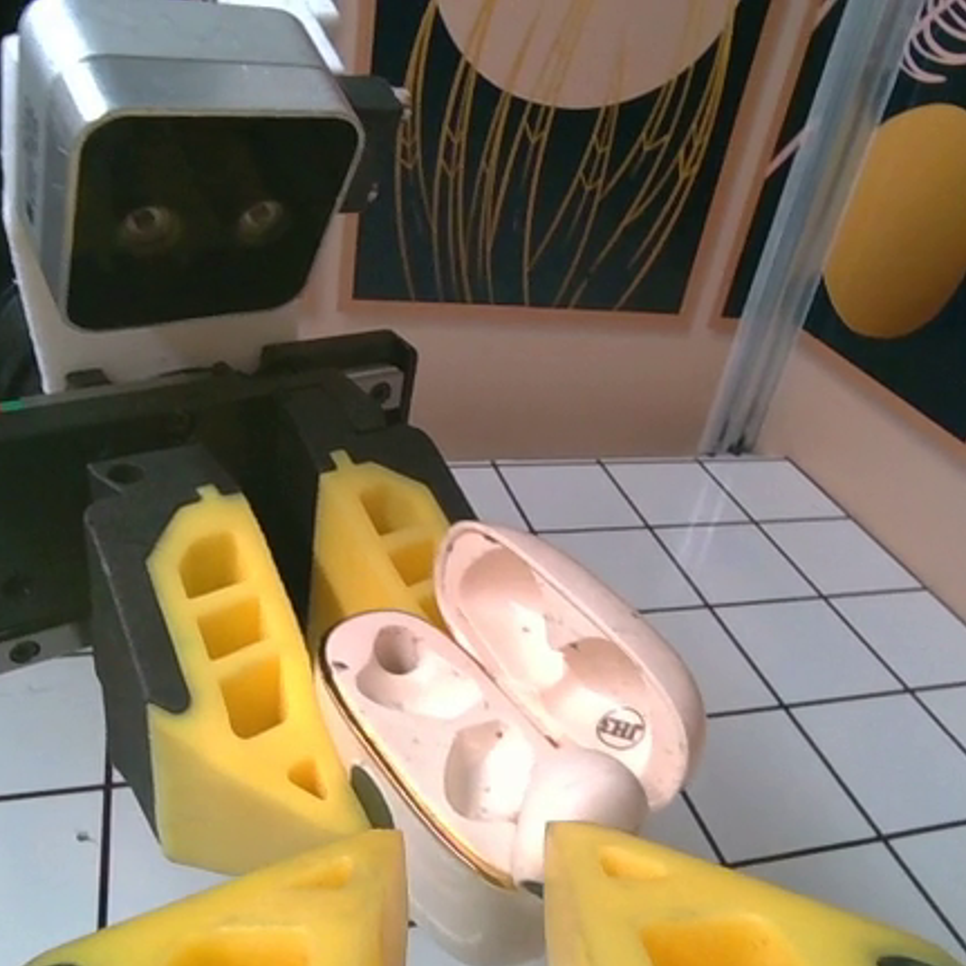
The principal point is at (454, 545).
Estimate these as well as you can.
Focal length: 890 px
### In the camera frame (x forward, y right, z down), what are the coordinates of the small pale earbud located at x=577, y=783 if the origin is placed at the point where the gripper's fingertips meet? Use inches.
[0.4, 0.5, -0.2]

